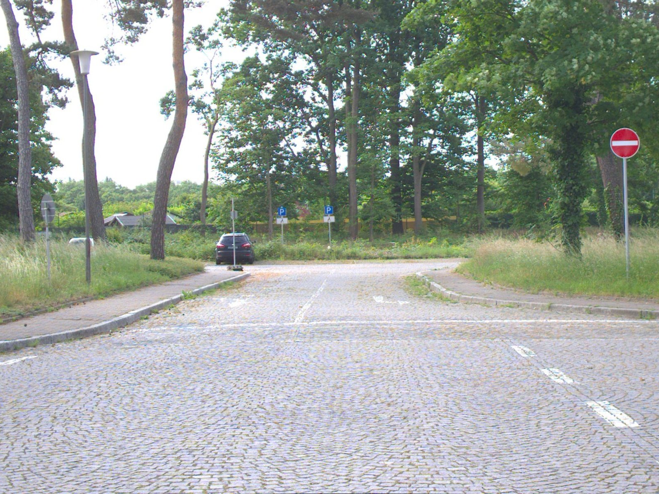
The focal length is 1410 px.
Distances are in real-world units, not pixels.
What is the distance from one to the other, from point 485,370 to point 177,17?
4311 centimetres

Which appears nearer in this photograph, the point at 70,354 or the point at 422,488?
the point at 422,488

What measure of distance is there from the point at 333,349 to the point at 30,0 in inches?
984

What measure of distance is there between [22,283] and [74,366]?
10.8 meters

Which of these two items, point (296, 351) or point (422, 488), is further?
point (296, 351)

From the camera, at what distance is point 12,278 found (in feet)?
85.8

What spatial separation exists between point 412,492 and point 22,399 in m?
5.89

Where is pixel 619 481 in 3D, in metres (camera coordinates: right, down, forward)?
(1.72, 1.38, 8.35)

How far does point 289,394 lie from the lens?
1288 cm

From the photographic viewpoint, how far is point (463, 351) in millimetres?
17259

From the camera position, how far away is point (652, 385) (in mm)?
13261

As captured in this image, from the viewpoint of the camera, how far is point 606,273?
3039 centimetres

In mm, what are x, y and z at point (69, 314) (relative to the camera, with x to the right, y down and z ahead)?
(-4668, 1211, 25428)

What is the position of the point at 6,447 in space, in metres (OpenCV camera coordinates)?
(-2.28, 1.40, 9.99)

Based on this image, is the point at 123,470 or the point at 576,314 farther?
the point at 576,314

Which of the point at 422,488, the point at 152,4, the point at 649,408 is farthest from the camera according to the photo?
the point at 152,4

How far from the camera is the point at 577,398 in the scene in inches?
483

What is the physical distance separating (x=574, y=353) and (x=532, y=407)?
535 centimetres

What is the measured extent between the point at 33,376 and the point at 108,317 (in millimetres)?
9824

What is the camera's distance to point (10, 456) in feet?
31.4

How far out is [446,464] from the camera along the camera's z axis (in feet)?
29.5

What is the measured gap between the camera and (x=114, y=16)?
173 ft

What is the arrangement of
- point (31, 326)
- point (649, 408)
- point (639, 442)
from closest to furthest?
point (639, 442), point (649, 408), point (31, 326)
